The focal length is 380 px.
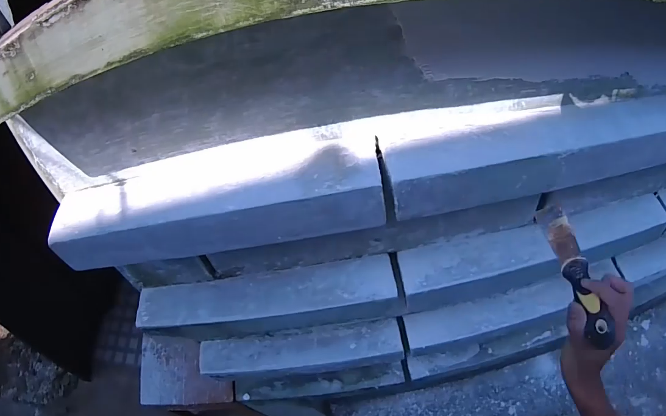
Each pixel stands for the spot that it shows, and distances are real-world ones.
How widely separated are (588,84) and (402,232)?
38.5 centimetres

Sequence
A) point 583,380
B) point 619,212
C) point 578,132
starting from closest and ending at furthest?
point 583,380 < point 578,132 < point 619,212

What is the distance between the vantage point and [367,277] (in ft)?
2.140

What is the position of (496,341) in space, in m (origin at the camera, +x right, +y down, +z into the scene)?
(0.494, 0.429, 1.042)

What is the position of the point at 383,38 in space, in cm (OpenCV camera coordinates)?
(4.9, -18.0, 36.9)

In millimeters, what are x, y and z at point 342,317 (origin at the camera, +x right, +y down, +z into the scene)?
(12, 190, 635)

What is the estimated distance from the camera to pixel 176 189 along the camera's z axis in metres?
0.469

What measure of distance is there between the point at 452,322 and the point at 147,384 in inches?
46.53

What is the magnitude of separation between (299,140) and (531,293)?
708mm

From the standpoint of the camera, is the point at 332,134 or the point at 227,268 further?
the point at 227,268

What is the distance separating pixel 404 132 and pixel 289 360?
63.0 cm

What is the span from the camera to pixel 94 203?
0.480 m

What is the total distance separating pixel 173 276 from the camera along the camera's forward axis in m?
0.685

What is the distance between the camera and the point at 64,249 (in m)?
0.468

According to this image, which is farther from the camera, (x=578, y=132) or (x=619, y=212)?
(x=619, y=212)

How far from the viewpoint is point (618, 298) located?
11.54 inches

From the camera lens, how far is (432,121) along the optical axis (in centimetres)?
45.3

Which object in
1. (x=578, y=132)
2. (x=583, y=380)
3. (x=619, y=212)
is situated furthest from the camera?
(x=619, y=212)

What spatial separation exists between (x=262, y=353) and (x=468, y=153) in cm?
70.6

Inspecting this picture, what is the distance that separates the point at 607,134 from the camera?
15.08 inches

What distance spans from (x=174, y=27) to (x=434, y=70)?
28.8cm

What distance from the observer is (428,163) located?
16.31 inches
